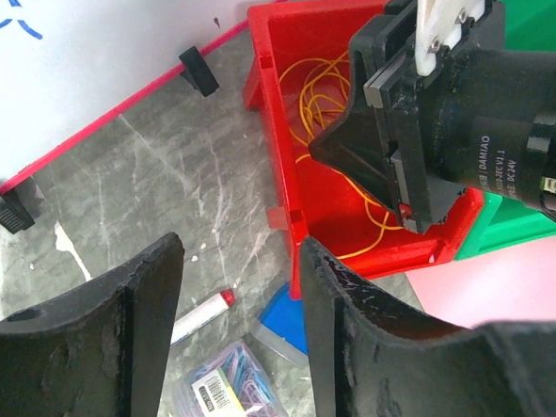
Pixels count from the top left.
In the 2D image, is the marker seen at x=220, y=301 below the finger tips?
Yes
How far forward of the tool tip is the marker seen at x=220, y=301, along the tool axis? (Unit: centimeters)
4.0 cm
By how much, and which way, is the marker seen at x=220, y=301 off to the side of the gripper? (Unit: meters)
Left: 0.020 m
